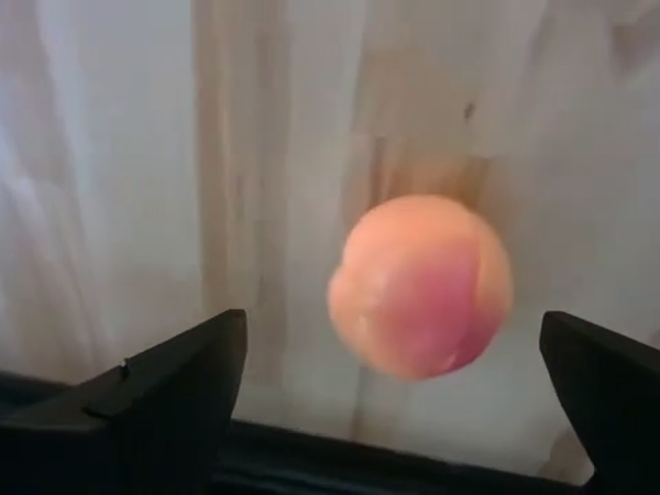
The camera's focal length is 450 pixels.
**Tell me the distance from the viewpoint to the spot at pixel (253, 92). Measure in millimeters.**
140 millimeters

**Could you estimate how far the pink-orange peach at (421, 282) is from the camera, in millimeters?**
123 millimeters

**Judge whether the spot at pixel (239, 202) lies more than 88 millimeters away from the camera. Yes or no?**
Yes

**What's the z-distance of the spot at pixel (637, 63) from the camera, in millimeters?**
121 millimeters

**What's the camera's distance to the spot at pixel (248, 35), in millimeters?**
131 millimeters

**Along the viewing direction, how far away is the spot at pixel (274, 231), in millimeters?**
167 millimeters

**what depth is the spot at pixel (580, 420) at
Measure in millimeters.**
88 millimeters

